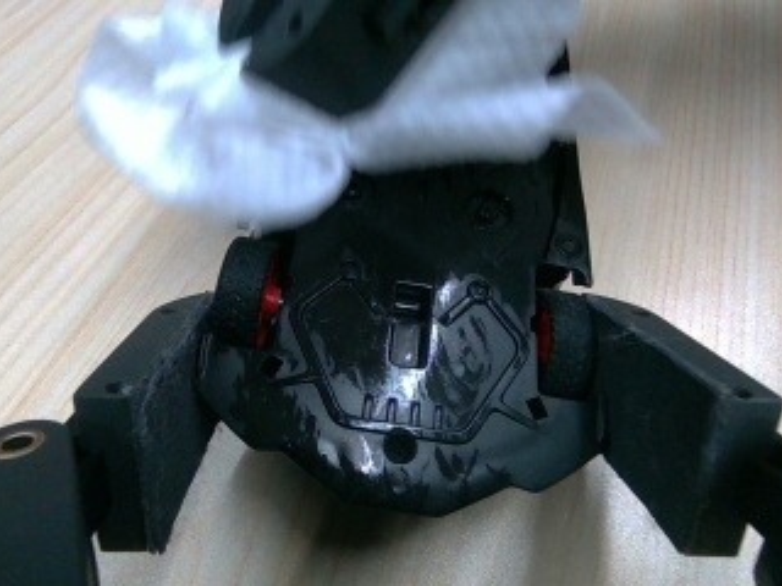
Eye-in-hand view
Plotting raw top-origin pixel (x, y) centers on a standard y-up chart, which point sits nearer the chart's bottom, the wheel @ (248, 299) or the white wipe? the white wipe
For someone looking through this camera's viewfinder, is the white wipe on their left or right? left
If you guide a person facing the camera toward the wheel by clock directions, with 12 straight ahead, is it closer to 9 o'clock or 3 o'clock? 3 o'clock
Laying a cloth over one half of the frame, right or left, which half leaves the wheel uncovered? right
